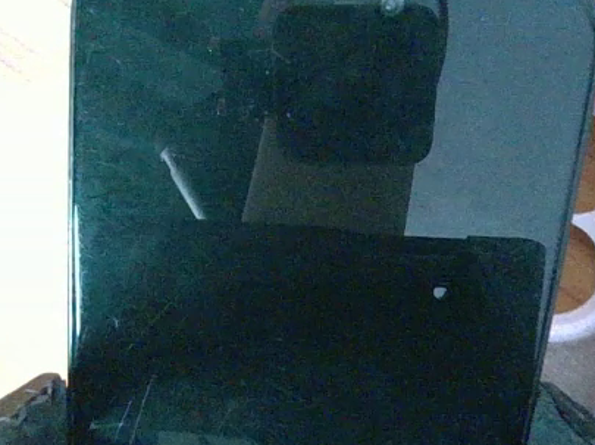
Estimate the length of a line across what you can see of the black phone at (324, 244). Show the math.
True span ≈ 6.9 cm
Edges: (71, 241), (563, 247)
Span in pixels = √((563 - 71)² + (247 - 241)²) = 492 px
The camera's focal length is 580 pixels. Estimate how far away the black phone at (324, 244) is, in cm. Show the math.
Distance = focal length × true span / span in pixels = 580 × 6.9 / 492 = 8.1 cm
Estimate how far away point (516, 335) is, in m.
0.081
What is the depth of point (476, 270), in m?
0.080
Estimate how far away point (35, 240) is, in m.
0.194
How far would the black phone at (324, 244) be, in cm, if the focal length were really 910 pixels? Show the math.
Distance = focal length × true span / span in pixels = 910 × 6.9 / 492 = 12.8 cm
